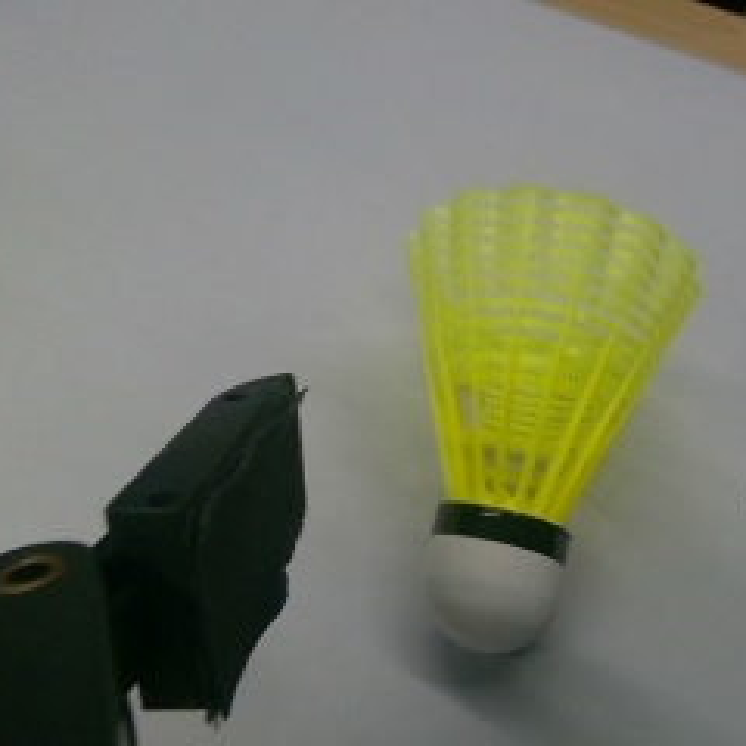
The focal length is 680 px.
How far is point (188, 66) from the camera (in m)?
0.254
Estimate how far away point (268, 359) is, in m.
0.173
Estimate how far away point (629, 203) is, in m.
0.223
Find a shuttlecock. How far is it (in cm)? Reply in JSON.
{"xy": [536, 421], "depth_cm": 12.4}
